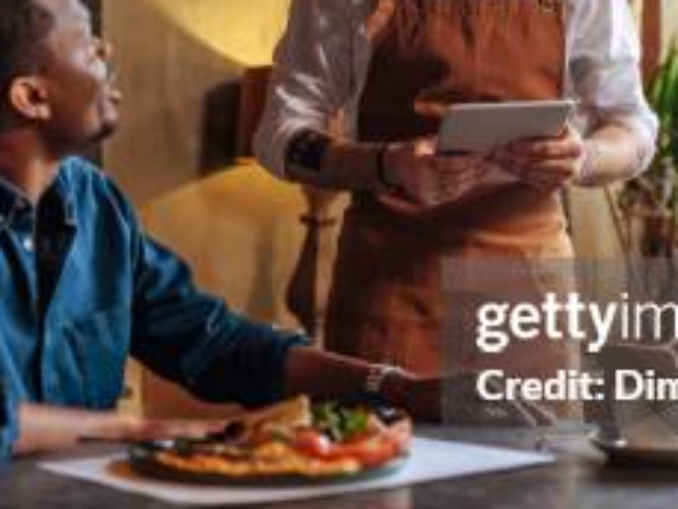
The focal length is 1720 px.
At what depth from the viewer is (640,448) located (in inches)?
73.4

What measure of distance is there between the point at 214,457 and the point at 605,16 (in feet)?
5.95

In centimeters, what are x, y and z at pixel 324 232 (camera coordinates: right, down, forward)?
(-5, -7, 521)

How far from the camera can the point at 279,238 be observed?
209 inches

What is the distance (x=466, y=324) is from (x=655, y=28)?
3222 millimetres

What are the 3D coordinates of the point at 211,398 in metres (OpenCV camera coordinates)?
(-0.18, 0.21, 2.51)

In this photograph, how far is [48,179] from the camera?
2.36m

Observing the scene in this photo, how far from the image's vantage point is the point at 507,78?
10.6ft

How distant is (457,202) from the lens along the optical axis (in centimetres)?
309

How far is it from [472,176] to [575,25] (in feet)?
1.49

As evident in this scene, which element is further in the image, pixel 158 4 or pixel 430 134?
pixel 158 4

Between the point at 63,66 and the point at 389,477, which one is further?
the point at 63,66

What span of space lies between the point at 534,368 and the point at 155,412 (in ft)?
4.26

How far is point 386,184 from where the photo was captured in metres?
2.98

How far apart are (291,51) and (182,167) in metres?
1.76

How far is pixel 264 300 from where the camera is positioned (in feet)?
17.3

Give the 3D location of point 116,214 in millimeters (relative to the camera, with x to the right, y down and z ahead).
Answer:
(-316, -57, 2445)

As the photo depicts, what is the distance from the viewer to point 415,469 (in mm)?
1844

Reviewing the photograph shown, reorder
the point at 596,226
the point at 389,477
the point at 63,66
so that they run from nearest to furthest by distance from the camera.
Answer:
the point at 389,477
the point at 63,66
the point at 596,226

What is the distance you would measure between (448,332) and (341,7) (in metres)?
0.66

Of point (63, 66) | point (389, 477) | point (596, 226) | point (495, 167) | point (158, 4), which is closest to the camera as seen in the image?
point (389, 477)

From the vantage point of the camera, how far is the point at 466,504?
1661mm

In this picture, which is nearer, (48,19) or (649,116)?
(48,19)
